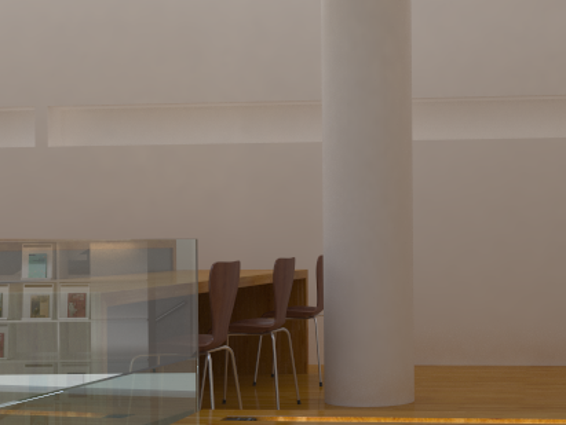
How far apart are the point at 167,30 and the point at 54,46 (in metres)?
0.75

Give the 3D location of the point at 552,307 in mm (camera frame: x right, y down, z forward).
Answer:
(1628, 574, 7250)

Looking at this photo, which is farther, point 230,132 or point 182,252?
point 230,132

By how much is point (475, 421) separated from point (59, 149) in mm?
4940

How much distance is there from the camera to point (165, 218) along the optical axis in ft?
25.6

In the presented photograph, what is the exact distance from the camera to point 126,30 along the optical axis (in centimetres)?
790

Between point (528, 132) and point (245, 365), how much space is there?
2260 millimetres

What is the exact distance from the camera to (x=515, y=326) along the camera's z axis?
7298 mm

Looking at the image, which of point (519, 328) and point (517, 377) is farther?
point (519, 328)

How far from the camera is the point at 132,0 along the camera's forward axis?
25.9 ft

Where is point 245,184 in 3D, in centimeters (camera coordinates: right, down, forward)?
(-23, -17, 770)

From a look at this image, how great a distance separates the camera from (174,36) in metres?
7.83

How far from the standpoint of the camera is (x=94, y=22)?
7.95m

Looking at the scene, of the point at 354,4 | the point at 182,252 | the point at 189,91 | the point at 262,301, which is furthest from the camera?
the point at 189,91

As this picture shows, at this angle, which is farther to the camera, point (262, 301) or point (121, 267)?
point (262, 301)

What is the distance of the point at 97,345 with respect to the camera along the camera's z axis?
398cm

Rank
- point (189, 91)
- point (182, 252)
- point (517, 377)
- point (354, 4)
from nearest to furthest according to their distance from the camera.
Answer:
1. point (182, 252)
2. point (354, 4)
3. point (517, 377)
4. point (189, 91)

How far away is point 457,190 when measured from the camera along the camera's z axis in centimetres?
740

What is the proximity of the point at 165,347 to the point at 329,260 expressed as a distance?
1.87 meters

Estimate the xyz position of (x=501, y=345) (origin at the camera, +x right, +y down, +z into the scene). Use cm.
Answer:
(133, 81, 732)

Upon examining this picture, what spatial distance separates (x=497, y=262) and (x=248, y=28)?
6.99 feet

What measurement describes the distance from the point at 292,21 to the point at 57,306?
4.02 metres

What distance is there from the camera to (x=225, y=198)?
773 centimetres
